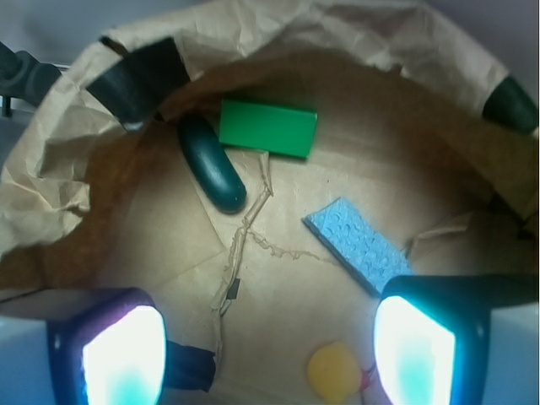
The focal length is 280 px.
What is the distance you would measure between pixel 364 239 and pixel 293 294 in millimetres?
57

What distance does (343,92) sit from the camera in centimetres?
15.6

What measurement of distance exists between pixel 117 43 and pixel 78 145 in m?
0.04

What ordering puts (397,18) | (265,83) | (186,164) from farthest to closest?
(186,164) → (265,83) → (397,18)

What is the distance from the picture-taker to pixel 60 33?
21.4 centimetres

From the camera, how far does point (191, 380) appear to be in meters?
0.17

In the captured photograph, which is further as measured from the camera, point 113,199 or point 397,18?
point 113,199

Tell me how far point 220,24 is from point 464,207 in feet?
0.58

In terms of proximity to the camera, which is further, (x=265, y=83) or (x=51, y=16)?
(x=51, y=16)

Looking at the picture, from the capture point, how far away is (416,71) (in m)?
0.11

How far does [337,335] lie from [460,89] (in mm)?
148

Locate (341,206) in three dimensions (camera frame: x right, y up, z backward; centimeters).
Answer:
(5.1, 0.0, -16.8)

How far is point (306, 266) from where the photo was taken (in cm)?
18.1

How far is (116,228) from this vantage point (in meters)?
0.19

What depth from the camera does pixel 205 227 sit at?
19.0cm

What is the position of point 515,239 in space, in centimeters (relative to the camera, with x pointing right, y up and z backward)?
(15.0, -1.9, -14.7)

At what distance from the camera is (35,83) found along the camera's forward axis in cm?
21.7

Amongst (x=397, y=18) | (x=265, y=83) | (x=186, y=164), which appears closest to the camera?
(x=397, y=18)

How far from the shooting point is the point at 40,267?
0.443 ft

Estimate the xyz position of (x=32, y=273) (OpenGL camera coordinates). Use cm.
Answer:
(-10.9, -3.3, -12.7)

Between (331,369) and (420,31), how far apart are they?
0.561 feet

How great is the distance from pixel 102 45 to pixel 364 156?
0.515 feet

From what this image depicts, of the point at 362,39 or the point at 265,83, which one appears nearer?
the point at 362,39
